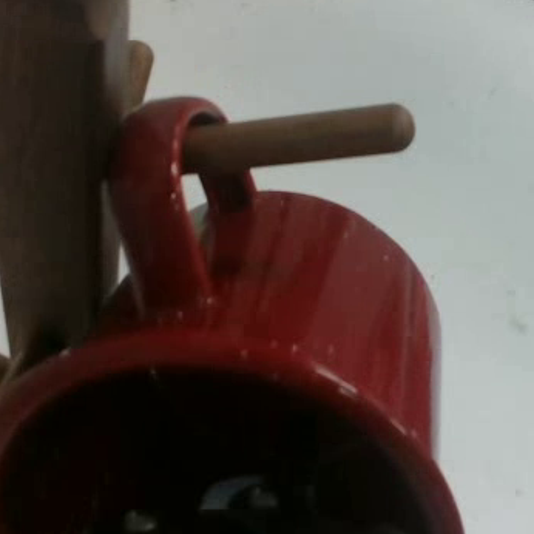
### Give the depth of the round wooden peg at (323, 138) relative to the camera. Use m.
Approximately 0.175 m.

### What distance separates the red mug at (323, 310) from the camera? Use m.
Approximately 0.186 m.

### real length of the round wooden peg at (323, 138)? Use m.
Approximately 0.046 m.

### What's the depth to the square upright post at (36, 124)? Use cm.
Approximately 16.7 cm.

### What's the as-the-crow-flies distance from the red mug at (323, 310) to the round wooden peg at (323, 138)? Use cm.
Approximately 3.5 cm.

